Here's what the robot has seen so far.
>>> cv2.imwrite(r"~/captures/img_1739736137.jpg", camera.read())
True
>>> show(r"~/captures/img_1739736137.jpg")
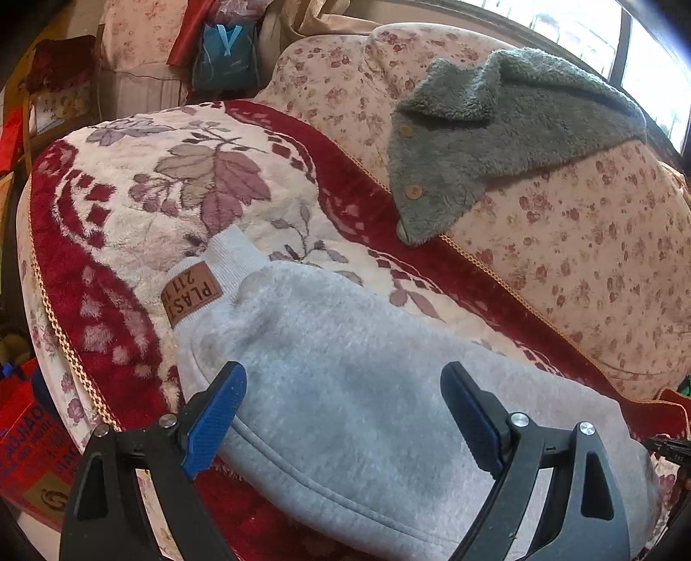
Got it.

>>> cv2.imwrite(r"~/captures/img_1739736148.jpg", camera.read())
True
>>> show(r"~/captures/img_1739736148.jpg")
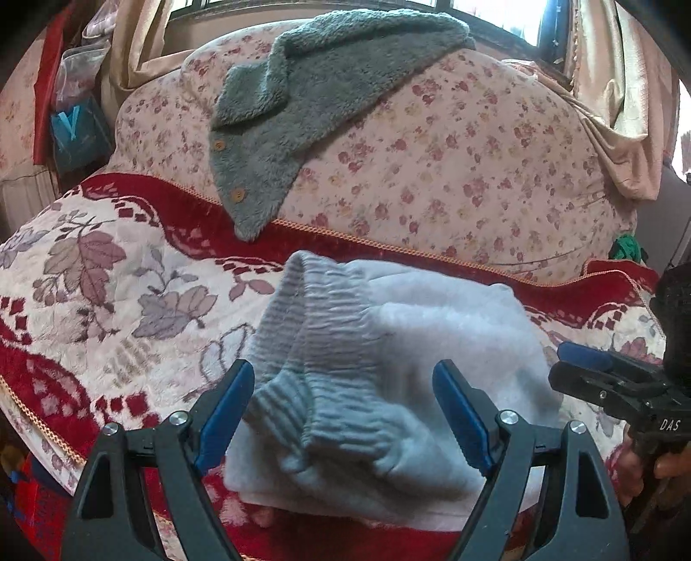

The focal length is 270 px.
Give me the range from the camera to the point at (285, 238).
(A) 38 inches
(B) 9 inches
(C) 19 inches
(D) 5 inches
C
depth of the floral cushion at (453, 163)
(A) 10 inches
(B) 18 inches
B
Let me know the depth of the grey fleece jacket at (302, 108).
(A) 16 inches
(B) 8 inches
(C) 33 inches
A
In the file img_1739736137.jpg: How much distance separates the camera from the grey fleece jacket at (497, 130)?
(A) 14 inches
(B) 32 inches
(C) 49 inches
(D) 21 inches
A
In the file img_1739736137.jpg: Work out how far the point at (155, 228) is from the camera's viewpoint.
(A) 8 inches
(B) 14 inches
A
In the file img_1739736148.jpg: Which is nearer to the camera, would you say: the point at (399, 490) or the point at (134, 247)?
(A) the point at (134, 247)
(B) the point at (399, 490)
B
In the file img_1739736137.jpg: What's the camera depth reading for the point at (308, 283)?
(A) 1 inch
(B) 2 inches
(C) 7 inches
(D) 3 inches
C
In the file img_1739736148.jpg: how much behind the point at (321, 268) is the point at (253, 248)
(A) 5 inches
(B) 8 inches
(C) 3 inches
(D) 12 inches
D
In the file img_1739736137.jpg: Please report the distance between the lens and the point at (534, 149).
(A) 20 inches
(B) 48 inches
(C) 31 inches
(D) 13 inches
D
